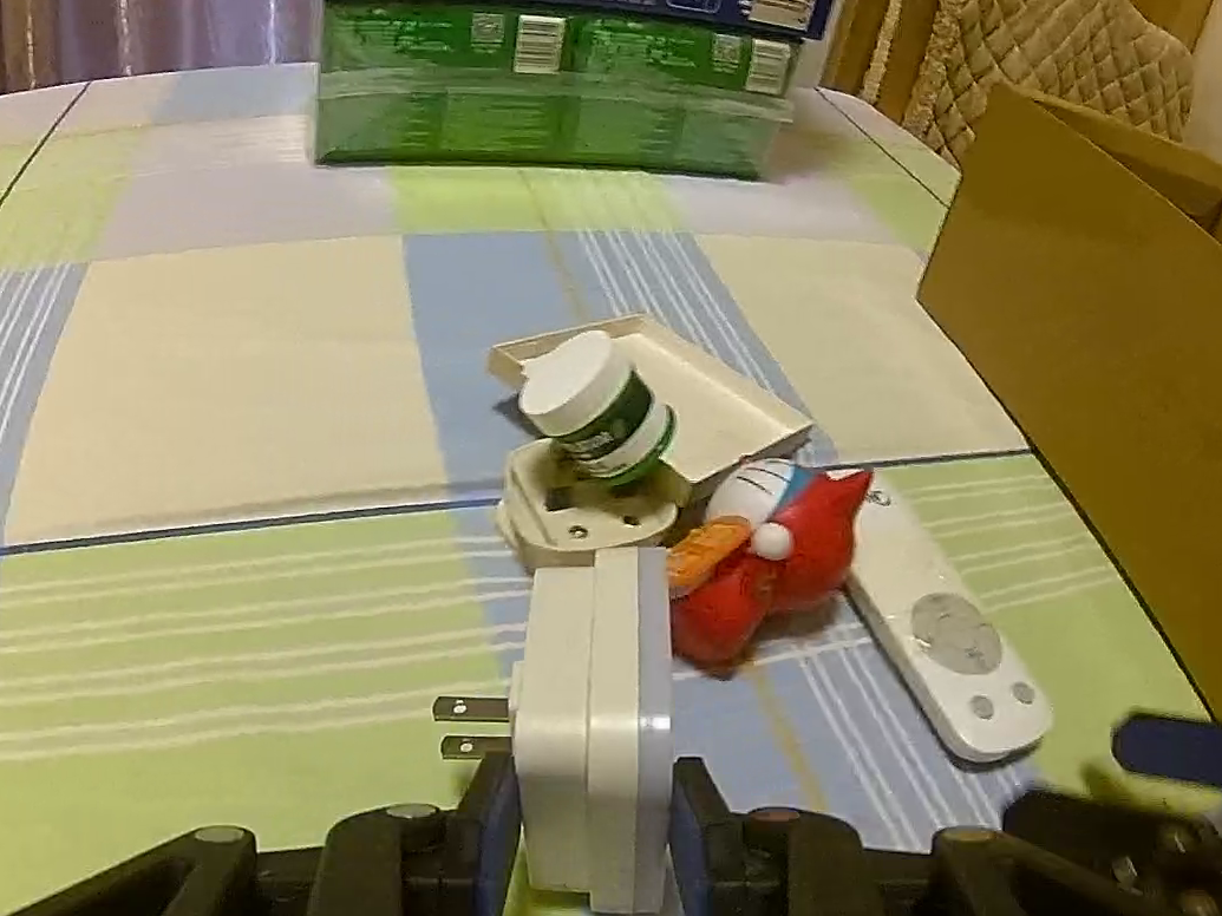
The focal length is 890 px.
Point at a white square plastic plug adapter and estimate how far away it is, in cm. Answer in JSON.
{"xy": [590, 727], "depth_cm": 13.7}
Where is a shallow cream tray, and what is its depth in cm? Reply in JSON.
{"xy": [714, 403], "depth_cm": 32.9}
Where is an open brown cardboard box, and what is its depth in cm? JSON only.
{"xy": [1210, 426], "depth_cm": 25.6}
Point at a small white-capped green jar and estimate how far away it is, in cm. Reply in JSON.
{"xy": [602, 409], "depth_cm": 22.9}
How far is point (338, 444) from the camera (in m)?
0.283
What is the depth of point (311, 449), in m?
0.279
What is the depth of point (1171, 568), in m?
0.282
